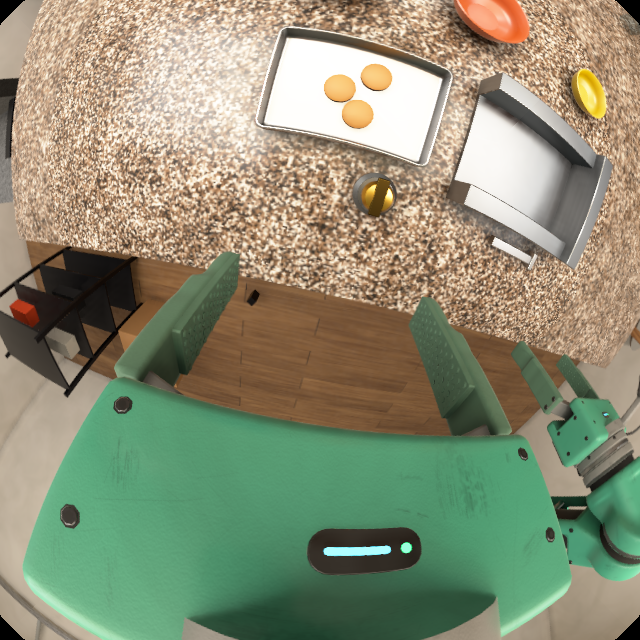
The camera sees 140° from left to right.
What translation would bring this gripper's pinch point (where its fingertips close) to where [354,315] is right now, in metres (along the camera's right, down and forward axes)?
(0.194, -0.010, 1.364)

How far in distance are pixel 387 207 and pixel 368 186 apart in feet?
0.115

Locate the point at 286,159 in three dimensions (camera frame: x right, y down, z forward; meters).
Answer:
(-0.044, -0.211, 0.299)

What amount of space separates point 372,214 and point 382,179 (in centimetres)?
4.6

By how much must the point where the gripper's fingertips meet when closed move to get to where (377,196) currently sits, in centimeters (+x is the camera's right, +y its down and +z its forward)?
(6.3, -13.2, 14.1)

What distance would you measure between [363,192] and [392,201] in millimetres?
37

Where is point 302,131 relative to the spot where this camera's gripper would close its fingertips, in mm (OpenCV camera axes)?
(-27, -207, 109)

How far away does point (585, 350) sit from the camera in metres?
0.470

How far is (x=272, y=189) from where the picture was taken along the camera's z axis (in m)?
0.323

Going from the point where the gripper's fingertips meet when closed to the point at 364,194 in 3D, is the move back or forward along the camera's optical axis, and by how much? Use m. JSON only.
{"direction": "forward", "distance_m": 0.144}

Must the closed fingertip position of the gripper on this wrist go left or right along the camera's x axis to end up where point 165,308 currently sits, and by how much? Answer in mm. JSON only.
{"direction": "left", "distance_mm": 61}

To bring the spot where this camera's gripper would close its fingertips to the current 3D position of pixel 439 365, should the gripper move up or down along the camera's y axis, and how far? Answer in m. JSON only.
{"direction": "down", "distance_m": 0.037}

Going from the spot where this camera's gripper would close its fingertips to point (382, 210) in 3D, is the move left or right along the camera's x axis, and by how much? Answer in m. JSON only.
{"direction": "right", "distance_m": 0.071}

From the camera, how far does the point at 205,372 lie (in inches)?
72.84

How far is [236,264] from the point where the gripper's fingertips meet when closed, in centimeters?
5.3

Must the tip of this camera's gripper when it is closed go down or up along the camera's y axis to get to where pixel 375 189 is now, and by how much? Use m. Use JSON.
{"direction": "up", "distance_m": 0.140}

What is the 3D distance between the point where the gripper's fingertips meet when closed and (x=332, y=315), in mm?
1371

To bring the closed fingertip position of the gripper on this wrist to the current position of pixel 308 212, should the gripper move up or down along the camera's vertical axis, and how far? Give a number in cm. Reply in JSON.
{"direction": "up", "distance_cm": 13.2}

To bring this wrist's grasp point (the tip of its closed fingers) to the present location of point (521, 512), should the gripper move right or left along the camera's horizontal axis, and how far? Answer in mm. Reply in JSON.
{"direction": "right", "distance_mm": 39}

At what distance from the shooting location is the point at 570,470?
1415mm
